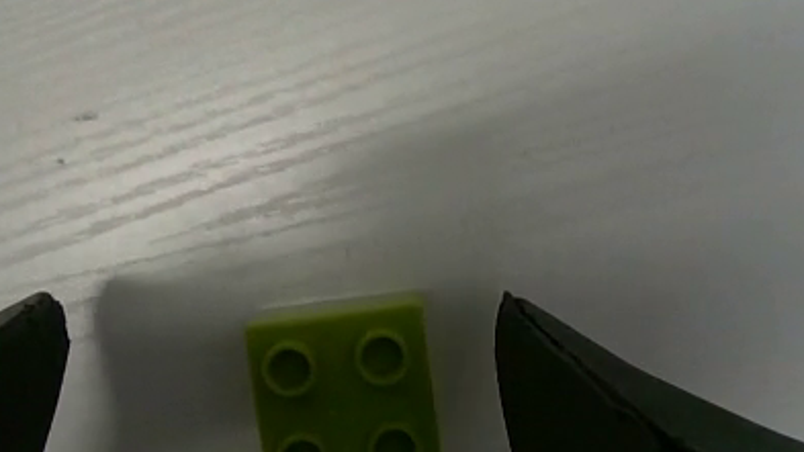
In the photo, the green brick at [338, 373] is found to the right of the gripper.
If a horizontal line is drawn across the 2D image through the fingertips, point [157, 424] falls below it.
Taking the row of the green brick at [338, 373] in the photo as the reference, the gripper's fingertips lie above it.
